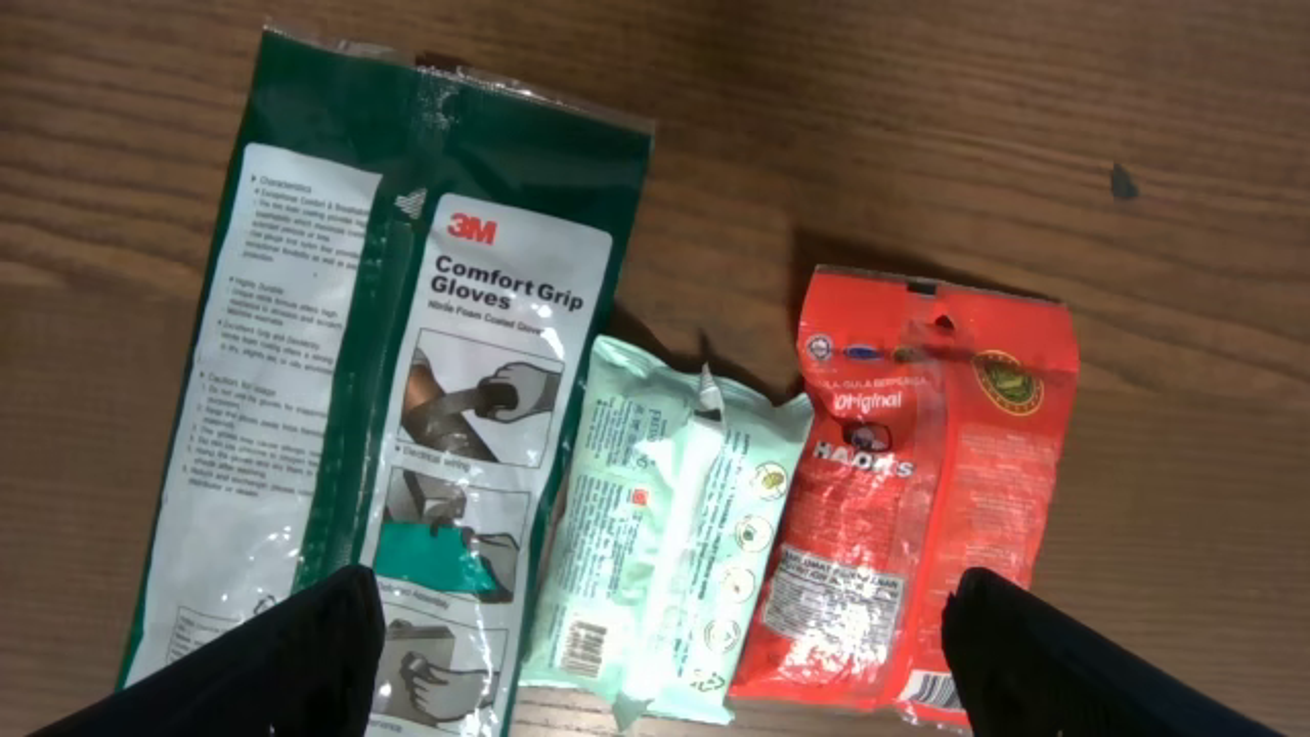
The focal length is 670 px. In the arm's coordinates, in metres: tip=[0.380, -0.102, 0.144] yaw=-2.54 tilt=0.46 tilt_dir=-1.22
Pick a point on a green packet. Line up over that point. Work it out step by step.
Green packet: at (688, 447)
Where the gripper would land: (609, 465)
Offset right in the picture ≈ 0.027 m
Offset up in the picture ≈ 0.006 m
Picture right, in the arm's axes = (cos(yaw), sin(yaw)) = (cos(-2.54), sin(-2.54)) = (-0.824, -0.566)
Picture up, in the arm's axes = (-sin(yaw), cos(yaw)) = (0.566, -0.824)
Move = offset right * picture right + offset up * picture up = 0.027 * (-0.824, -0.566) + 0.006 * (0.566, -0.824) = (-0.019, -0.020) m
Goal = tip + move = (0.380, -0.102) + (-0.019, -0.020) = (0.361, -0.122) m
Distance to move = sqrt((-0.019)^2 + (-0.020)^2) = 0.028 m
Lined up before the move (within 0.02 m)? 0.028 >= 0.02, so no
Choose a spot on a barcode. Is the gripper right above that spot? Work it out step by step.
Barcode: at (584, 643)
Where the gripper would land: (609, 465)
Offset right in the picture ≈ -0.007 m
Offset up in the picture ≈ -0.063 m
Picture right, in the arm's axes = (cos(yaw), sin(yaw)) = (cos(-2.54), sin(-2.54)) = (-0.824, -0.566)
Picture up, in the arm's axes = (-sin(yaw), cos(yaw)) = (0.566, -0.824)
Move = offset right * picture right + offset up * picture up = -0.007 * (-0.824, -0.566) + (-0.063) * (0.566, -0.824) = (-0.030, 0.056) m
Goal = tip + move = (0.380, -0.102) + (-0.030, 0.056) = (0.350, -0.046) m
Distance to move = sqrt((-0.030)^2 + 0.056^2) = 0.064 m
Lined up (within 0.02 m)? 0.064 >= 0.02, so no
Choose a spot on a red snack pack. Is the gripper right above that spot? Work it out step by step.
Red snack pack: at (938, 361)
Where the gripper would land: (609, 465)
Offset right in the picture ≈ 0.114 m
Offset up in the picture ≈ 0.036 m
Picture right, in the arm's axes = (cos(yaw), sin(yaw)) = (cos(-2.54), sin(-2.54)) = (-0.824, -0.566)
Picture up, in the arm's axes = (-sin(yaw), cos(yaw)) = (0.566, -0.824)
Move = offset right * picture right + offset up * picture up = 0.114 * (-0.824, -0.566) + 0.036 * (0.566, -0.824) = (-0.074, -0.094) m
Goal = tip + move = (0.380, -0.102) + (-0.074, -0.094) = (0.306, -0.196) m
Distance to move = sqrt((-0.074)^2 + (-0.094)^2) = 0.120 m
Lined up (within 0.02 m)? 0.120 >= 0.02, so no
